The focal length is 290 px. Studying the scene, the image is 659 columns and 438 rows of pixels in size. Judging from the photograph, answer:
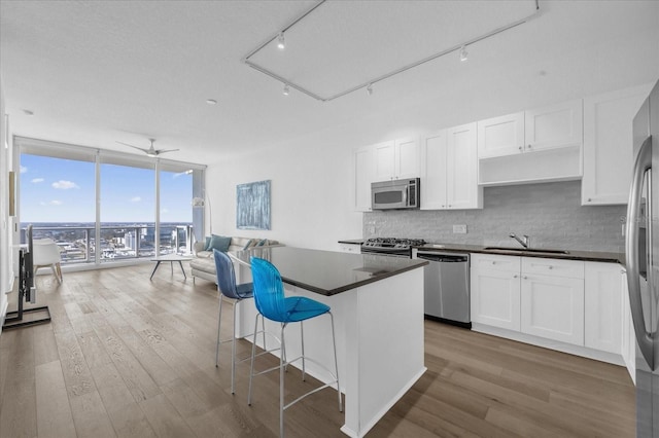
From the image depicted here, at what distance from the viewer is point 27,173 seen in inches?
239

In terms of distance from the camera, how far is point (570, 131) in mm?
2779

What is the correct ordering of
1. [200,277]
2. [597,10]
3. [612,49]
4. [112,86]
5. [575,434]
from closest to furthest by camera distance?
1. [575,434]
2. [597,10]
3. [612,49]
4. [112,86]
5. [200,277]

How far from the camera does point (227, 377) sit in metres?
2.29

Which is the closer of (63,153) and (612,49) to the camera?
(612,49)

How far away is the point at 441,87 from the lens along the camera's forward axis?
12.1 ft

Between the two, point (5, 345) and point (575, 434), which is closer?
point (575, 434)

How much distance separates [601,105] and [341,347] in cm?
309

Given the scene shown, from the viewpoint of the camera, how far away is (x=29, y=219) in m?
6.15

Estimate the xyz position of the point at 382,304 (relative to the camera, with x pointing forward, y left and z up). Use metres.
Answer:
(1.87, -0.34, -0.55)

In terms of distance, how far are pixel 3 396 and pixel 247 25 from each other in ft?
10.9

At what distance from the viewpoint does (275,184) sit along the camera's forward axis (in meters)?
6.39

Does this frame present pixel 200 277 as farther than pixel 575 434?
Yes

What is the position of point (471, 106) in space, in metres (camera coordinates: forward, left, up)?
(3.65, -1.77, 1.41)

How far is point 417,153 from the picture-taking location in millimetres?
3865

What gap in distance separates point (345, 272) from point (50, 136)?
712cm

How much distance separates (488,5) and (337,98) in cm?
205

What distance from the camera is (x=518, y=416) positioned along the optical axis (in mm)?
1832

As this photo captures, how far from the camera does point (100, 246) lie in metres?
6.87

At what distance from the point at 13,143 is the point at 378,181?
283 inches

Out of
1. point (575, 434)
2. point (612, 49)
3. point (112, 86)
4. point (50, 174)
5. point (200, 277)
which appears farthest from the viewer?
point (50, 174)

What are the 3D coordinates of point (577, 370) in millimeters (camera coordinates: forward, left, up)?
(2383, -2023, -1241)

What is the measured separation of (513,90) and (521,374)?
9.67 feet
